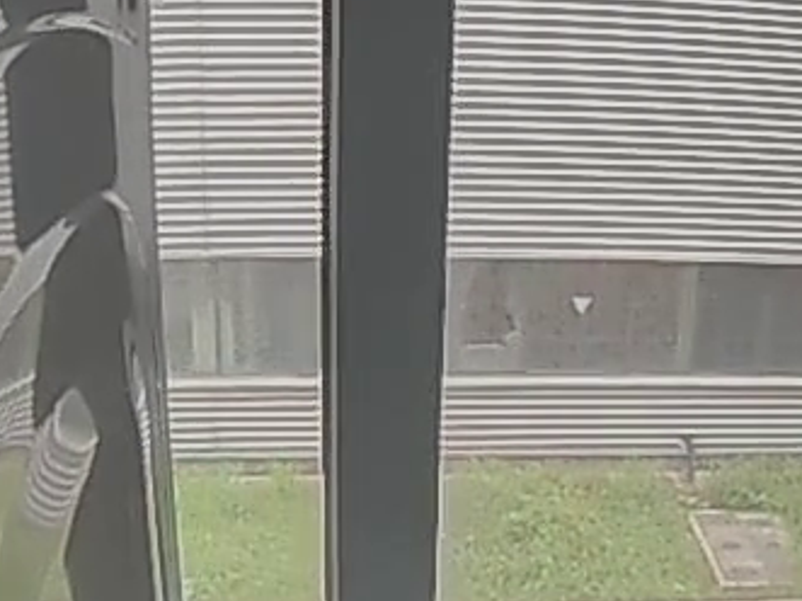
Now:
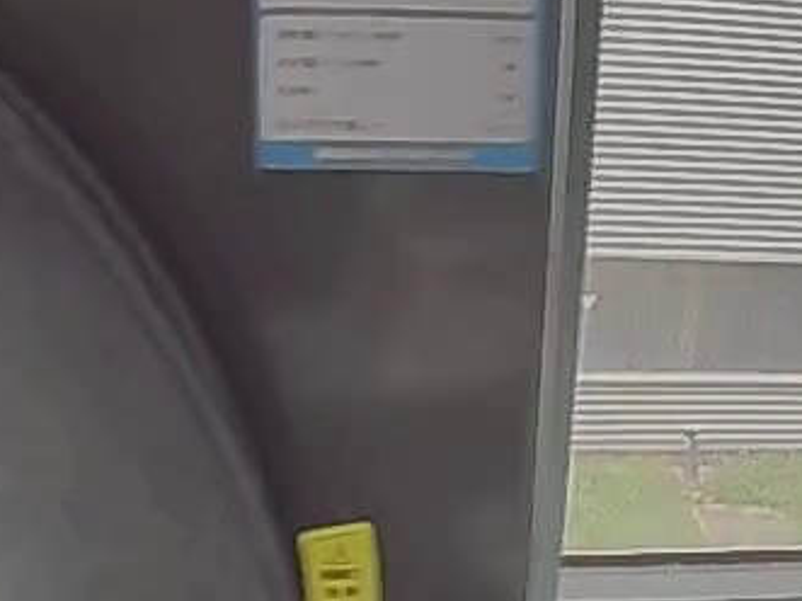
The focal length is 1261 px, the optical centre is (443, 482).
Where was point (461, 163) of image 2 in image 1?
out of view
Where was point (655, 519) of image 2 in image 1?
out of view
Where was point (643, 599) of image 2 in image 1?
out of view
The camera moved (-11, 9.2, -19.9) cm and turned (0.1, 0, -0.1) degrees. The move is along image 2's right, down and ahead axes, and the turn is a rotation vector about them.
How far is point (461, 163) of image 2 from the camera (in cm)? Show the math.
In image 1: out of view, so can't triangulate
Estimated depth ≈ 29.0 cm
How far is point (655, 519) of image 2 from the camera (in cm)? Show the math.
In image 1: out of view, so can't triangulate
Estimated depth ≈ 124.8 cm
